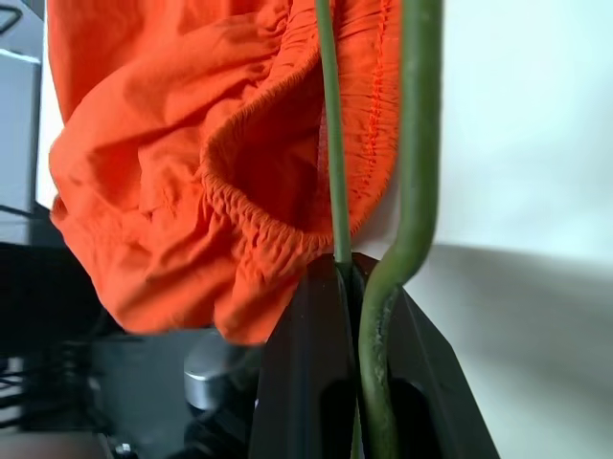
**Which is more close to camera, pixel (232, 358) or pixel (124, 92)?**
pixel (124, 92)

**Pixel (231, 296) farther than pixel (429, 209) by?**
5.7 centimeters

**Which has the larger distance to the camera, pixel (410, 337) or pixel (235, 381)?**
pixel (235, 381)

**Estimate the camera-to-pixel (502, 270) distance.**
11.4 centimeters

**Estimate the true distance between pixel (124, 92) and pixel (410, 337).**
13.4 centimeters

